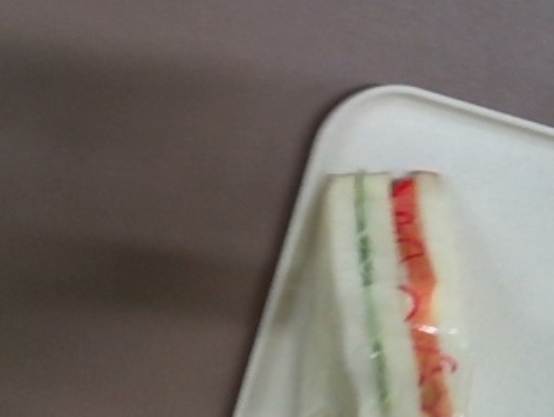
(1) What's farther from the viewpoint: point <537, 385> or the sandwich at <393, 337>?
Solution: point <537, 385>
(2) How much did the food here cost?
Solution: Can't tell from the photo.
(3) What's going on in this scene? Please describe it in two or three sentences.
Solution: A sandwich with layers of white bread and green and red fillings sits on a white tray with a rounded corner. It seems to be in clear wrapping with some red markings. The tray rests on a plain grey-brown surface, and the picture is a little blurry.
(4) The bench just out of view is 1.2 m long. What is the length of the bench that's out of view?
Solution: 1.2 m
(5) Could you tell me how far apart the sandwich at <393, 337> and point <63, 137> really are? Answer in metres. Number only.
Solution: 0.167
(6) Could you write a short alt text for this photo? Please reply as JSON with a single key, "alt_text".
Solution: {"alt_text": "A wrapped white-bread sandwich with green and red fillings on a white tray, set on a plain grey-brown surface."}
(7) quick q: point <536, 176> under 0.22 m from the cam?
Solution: no
